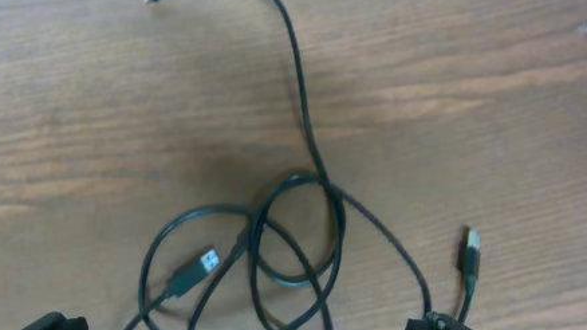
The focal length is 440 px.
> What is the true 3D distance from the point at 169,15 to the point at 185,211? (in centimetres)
Around 18.4 centimetres.
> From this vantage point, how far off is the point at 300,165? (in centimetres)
Around 34.1 centimetres.
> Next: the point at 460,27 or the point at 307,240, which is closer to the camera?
The point at 307,240.
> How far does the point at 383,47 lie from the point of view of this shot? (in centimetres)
Around 38.8 centimetres.
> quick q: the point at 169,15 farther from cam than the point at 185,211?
Yes.
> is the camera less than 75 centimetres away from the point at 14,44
Yes.
